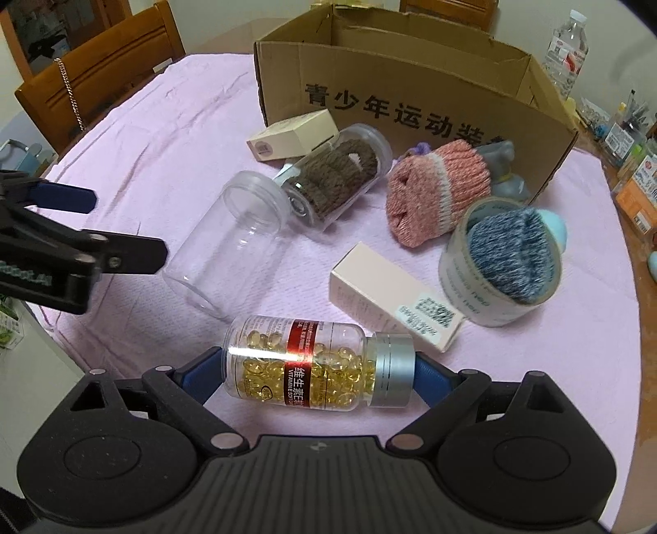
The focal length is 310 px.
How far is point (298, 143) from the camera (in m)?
0.213
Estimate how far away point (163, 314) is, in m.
0.201
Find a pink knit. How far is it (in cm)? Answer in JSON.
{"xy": [432, 189], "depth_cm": 18.3}
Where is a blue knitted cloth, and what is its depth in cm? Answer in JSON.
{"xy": [509, 249], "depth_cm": 14.3}
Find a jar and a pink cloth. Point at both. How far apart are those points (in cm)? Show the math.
Jar: pixel (277, 360), depth ≈ 12.2 cm
Pink cloth: pixel (158, 162), depth ≈ 27.7 cm
Gap in the image plane ≈ 22.2 cm
Depth gap = 27.7 − 12.2 = 15.5 cm
Distance = √(gap in the image plane² + depth gap²) = √(22.2² + 15.5²) = 27.1 cm
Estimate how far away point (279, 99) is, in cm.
25.6
